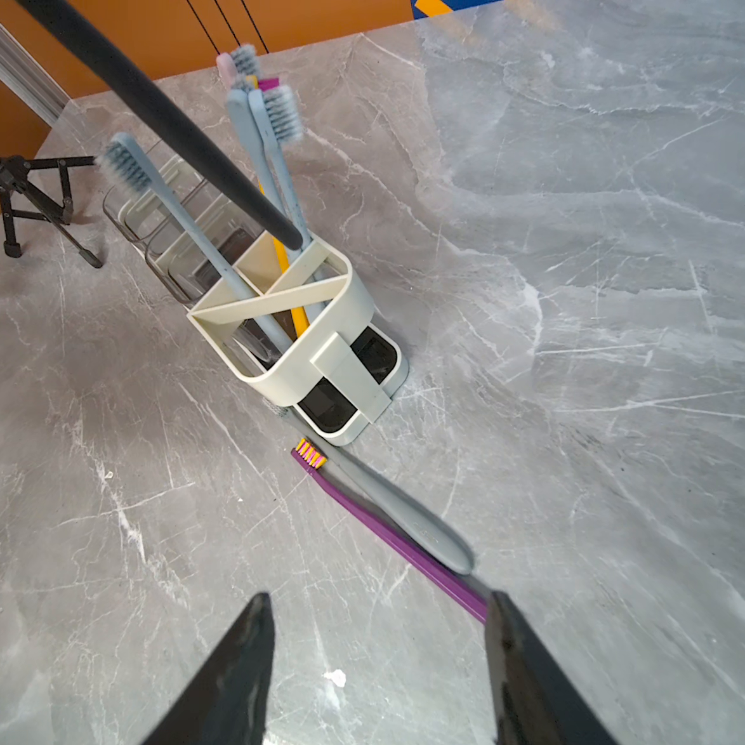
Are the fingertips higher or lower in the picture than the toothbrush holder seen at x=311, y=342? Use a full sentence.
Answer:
In the picture, the fingertips appear lower than the toothbrush holder seen at x=311, y=342.
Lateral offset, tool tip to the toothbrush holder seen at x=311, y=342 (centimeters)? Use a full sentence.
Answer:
Compared with the fingertips, the toothbrush holder seen at x=311, y=342 sits off to the side by 3.8 cm to the left.
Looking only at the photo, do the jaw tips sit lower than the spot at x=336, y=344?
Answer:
Yes.
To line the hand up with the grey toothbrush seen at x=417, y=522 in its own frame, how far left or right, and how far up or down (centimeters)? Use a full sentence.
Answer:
To line the gripper up with the grey toothbrush seen at x=417, y=522 in its own frame, it should move 2.2 cm to the right and 11.0 cm down.
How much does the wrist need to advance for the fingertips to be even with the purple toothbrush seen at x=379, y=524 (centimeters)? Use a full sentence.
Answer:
Measured along the approach axis, the fingertips are short of the purple toothbrush seen at x=379, y=524 by 13.8 cm.
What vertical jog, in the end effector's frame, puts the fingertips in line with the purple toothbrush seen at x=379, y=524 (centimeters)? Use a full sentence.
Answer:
The up/down offset of the purple toothbrush seen at x=379, y=524 from the tool axis, in the gripper's own frame, is 11.2 cm down.
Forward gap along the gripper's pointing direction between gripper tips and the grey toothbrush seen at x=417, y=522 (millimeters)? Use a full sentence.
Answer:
The gripper's remaining advance to be level with the grey toothbrush seen at x=417, y=522 is 137 mm.
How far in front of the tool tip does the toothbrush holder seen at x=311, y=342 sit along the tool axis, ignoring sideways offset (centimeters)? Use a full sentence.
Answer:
Along the tool axis, the toothbrush holder seen at x=311, y=342 sits beyond the tool tip by 14.6 cm.
